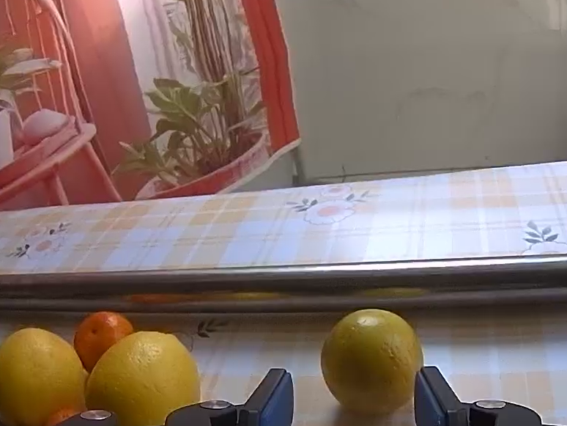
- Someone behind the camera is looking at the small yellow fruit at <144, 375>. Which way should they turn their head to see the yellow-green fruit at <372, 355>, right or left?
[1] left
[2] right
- [2]
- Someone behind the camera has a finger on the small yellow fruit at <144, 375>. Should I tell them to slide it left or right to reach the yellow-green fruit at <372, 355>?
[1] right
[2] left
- [1]
